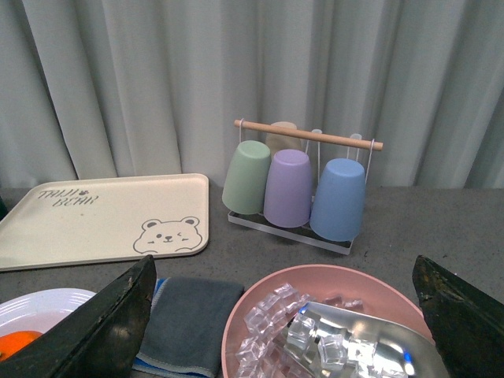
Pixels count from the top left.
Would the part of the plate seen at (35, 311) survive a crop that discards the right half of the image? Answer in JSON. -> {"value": "yes"}
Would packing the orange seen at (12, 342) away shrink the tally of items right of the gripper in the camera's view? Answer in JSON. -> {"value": "no"}
